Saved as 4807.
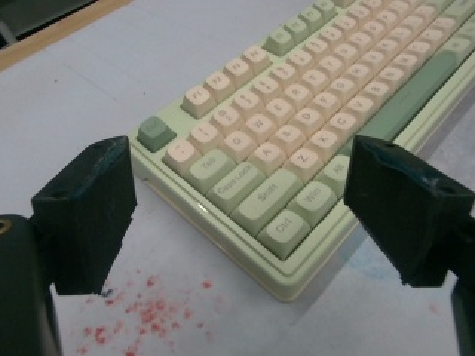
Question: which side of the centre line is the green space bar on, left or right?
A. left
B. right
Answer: B

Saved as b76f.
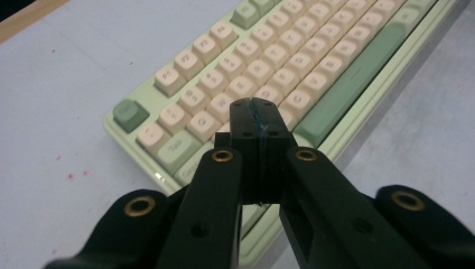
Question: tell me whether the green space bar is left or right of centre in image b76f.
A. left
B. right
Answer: B

